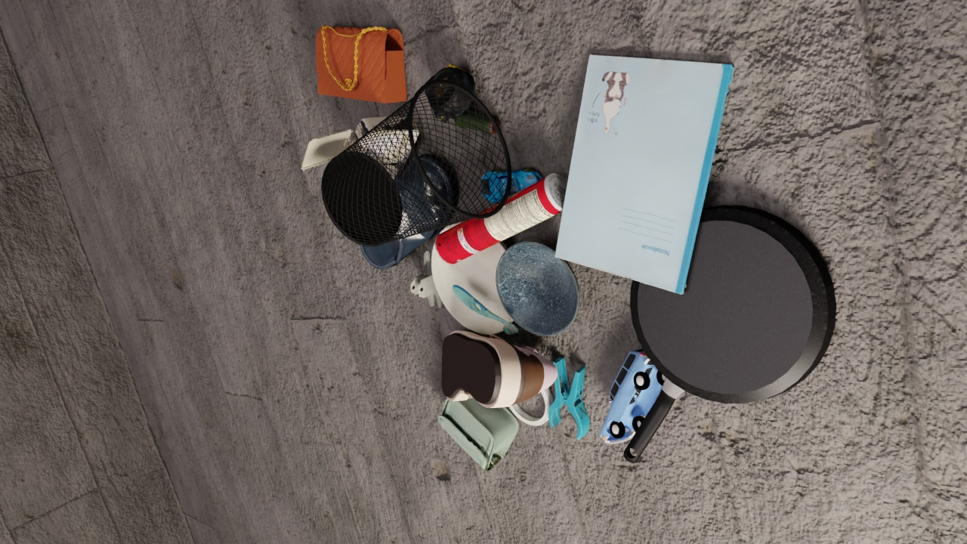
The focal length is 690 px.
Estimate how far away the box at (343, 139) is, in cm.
106.6
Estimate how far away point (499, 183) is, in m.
0.96
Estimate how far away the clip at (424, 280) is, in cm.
115.0
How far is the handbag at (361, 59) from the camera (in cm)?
109.5
